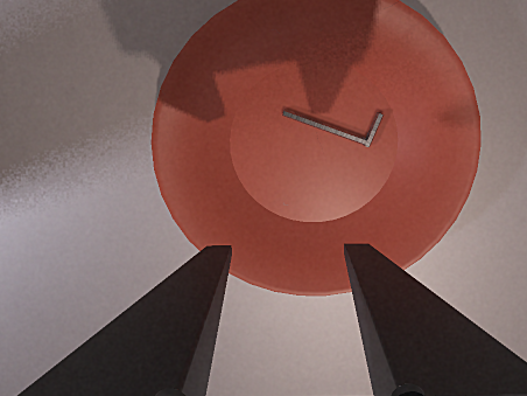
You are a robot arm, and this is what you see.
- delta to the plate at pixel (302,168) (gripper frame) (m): 0.01 to the right, then 0.01 up, then 0.06 forward
